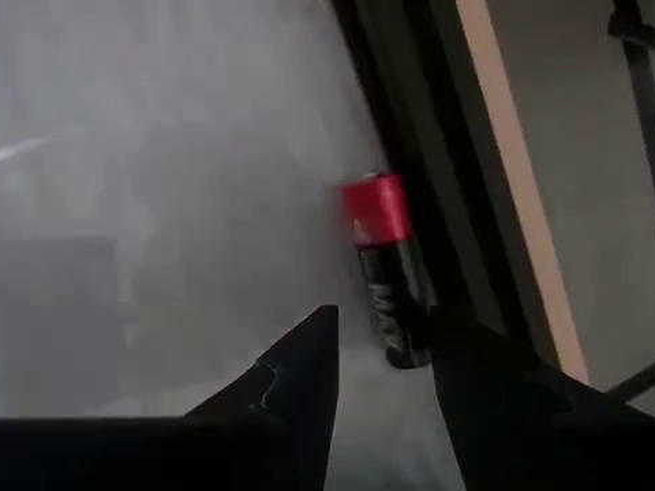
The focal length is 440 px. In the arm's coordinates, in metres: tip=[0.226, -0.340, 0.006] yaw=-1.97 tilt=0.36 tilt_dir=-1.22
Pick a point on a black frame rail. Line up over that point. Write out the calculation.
Black frame rail: pixel (425, 162)
Going straight down, the gripper lands at: (373, 316)
Gap right in the picture ≈ 0.012 m
Gap up in the picture ≈ 0.039 m
Picture right, in the arm's axes = (cos(yaw), sin(yaw)) = (cos(-1.97), sin(-1.97)) = (-0.389, -0.921)
Picture up, in the arm's axes = (-sin(yaw), cos(yaw)) = (0.921, -0.389)
Move = gap right × picture right + gap up × picture up = 0.012 × (-0.389, -0.921) + 0.039 × (0.921, -0.389) = (0.031, -0.026) m
Target = tip + move = (0.226, -0.340) + (0.031, -0.026) = (0.257, -0.366) m
Length of the move = √(0.031² + (-0.026)²) = 0.040 m
Lined up before moving (within 0.02 m)? 0.040 ≥ 0.02, so no
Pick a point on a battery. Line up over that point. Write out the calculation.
Battery: pixel (385, 284)
Going straight down, the gripper lands at: (373, 316)
Gap right in the picture ≈ 0.002 m
Gap up in the picture ≈ 0.008 m
Picture right, in the arm's axes = (cos(yaw), sin(yaw)) = (cos(-1.97), sin(-1.97)) = (-0.389, -0.921)
Picture up, in the arm's axes = (-sin(yaw), cos(yaw)) = (0.921, -0.389)
Move = gap right × picture right + gap up × picture up = 0.002 × (-0.389, -0.921) + 0.008 × (0.921, -0.389) = (0.007, -0.005) m
Target = tip + move = (0.226, -0.340) + (0.007, -0.005) = (0.233, -0.345) m
Length of the move = √(0.007² + (-0.005)²) = 0.009 m
Lined up before moving (within 0.02 m)? 0.009 < 0.02, so yes
